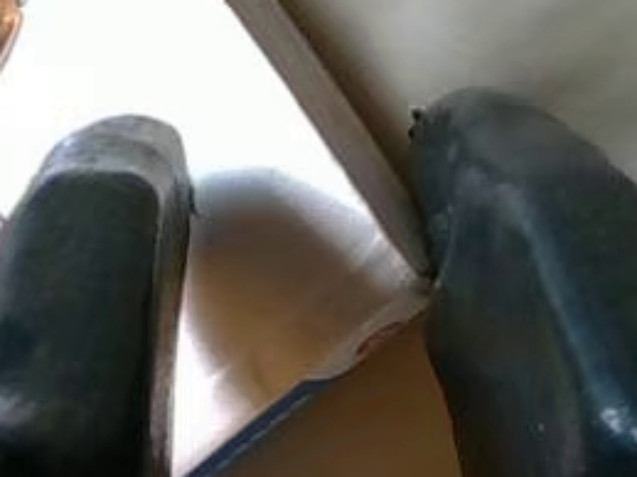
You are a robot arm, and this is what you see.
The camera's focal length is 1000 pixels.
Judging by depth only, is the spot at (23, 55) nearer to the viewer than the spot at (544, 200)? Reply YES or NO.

NO

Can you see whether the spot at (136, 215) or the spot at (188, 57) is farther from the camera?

the spot at (188, 57)

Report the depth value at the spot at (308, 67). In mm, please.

about 106 millimeters

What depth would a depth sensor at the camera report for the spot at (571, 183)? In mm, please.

about 76 millimeters

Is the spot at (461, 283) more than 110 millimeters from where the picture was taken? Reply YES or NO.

NO

